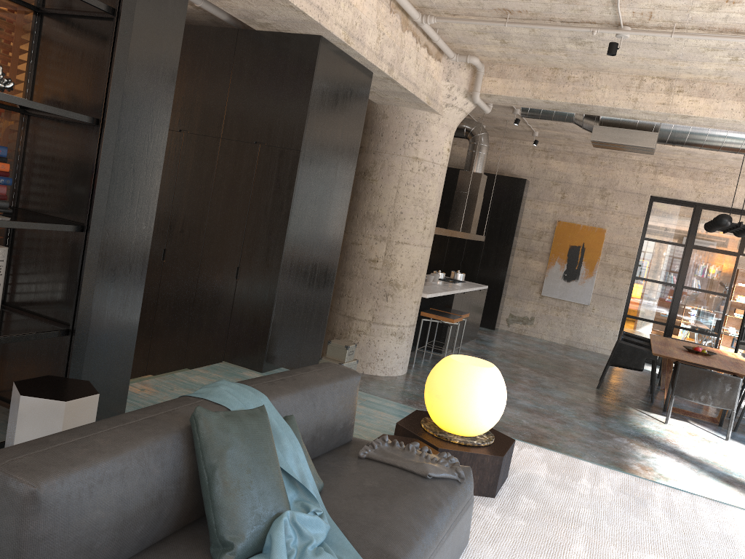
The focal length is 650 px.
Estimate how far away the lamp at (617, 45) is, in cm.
520.5
